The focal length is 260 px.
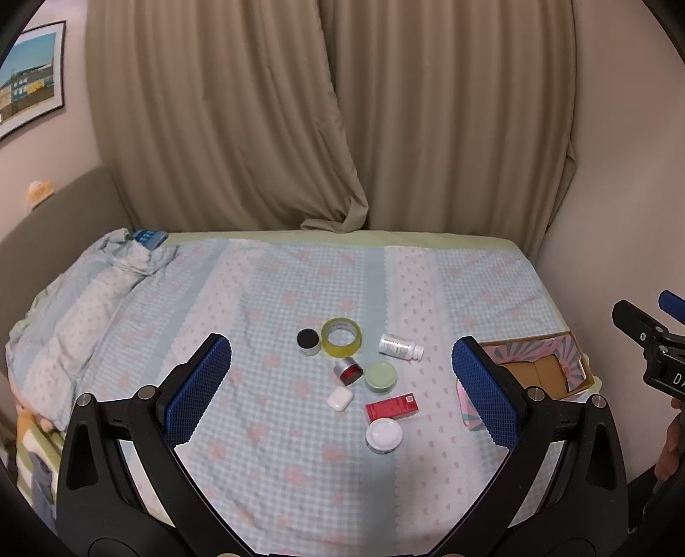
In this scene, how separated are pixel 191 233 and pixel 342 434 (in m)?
1.086

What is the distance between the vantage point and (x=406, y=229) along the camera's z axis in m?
1.082

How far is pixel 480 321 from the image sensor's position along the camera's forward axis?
0.664m

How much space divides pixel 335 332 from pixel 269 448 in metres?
0.342

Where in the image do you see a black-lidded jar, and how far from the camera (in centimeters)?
(308, 342), 61.6 centimeters

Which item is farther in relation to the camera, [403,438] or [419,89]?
[419,89]

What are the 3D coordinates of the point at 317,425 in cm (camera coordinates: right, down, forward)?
(-5.5, 33.8, 47.9)

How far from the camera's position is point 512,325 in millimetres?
634

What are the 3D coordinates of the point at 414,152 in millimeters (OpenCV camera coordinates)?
(257, -403, 867)

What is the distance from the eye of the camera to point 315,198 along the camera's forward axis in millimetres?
971

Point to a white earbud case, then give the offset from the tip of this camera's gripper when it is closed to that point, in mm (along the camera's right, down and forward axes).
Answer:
(339, 399), offset (-7, 258, 391)

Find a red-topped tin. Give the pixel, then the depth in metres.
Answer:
[348, 371], 0.545 metres

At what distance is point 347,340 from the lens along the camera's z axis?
0.652m

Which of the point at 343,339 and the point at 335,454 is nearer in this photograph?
the point at 335,454

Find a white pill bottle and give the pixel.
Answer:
(400, 346)

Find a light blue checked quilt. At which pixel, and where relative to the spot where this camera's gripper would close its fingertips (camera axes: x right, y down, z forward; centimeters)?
(274, 300), offset (-20.5, 7.4, 63.7)

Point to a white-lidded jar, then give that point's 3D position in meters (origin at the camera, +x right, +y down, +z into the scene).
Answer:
[384,435], at (0.077, 0.320, 0.414)

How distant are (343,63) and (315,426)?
98.3 cm

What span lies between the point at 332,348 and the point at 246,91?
0.835 metres

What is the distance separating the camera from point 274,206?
103.1 cm

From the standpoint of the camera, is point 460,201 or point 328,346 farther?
point 460,201

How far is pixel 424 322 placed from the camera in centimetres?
68.3

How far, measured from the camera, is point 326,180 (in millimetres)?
902
